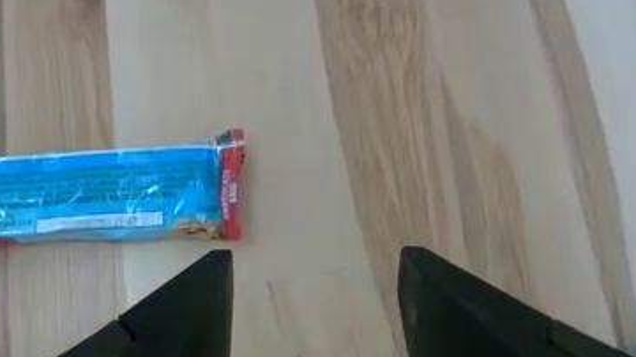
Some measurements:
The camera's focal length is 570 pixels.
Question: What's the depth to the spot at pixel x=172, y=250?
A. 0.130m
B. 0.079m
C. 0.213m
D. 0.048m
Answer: C

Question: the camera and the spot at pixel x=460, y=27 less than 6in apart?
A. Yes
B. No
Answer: B

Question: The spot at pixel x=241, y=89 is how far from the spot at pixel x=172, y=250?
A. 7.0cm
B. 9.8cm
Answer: A

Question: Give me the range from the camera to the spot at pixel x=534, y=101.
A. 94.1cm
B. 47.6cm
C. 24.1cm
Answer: C

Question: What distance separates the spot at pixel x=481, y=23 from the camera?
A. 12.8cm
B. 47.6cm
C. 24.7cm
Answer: C

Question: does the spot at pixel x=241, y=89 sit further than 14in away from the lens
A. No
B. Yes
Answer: A

